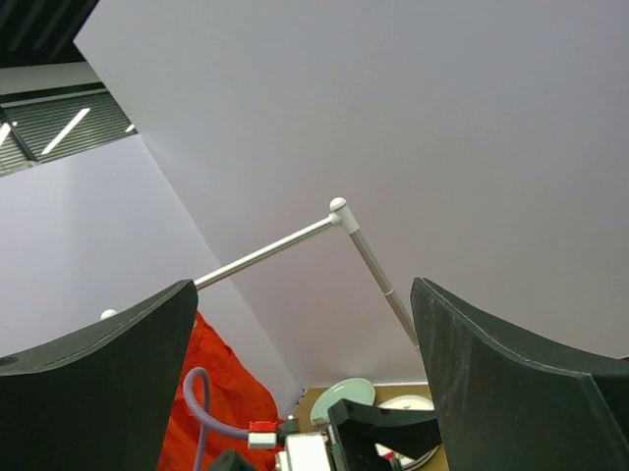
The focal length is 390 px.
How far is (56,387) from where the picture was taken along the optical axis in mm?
71

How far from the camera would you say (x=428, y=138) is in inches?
28.69

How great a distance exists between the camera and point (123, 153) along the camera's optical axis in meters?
1.014

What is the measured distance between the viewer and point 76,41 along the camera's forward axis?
104.8cm

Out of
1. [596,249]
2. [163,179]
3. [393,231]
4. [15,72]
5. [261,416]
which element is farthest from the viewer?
[15,72]

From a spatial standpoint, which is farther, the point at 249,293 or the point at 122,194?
the point at 249,293

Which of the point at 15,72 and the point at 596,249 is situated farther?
the point at 15,72

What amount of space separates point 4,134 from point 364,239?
10.201 feet

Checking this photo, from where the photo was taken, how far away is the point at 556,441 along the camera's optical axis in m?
0.062

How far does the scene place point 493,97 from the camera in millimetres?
648

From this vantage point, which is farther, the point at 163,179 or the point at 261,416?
the point at 163,179

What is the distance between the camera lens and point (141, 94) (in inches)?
40.10

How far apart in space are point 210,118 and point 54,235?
44.2 centimetres

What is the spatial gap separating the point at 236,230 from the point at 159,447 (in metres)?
0.977

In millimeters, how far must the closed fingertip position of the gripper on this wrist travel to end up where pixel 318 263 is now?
851

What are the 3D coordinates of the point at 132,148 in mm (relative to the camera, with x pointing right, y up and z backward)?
(-501, 241, -1038)

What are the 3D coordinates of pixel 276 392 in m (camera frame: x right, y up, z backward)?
(-0.125, -0.480, -1.194)

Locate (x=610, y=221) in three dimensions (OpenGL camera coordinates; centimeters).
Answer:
(50.1, 2.8, -65.0)

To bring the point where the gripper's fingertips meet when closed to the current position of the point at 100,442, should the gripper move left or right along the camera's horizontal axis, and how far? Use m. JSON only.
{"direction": "left", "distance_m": 0.042}

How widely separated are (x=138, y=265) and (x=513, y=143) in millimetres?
879

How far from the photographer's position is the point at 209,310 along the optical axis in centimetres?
109.3

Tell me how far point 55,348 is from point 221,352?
0.872m

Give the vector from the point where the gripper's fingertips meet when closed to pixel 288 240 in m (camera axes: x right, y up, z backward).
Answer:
(-0.044, 0.014, -0.530)

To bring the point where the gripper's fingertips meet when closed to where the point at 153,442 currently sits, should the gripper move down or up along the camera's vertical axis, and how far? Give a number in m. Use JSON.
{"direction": "down", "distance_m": 0.040}

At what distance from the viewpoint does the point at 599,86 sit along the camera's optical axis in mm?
578

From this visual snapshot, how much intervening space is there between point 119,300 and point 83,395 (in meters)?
0.937

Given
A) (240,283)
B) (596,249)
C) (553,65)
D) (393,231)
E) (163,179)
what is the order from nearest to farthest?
(553,65) → (596,249) → (393,231) → (163,179) → (240,283)
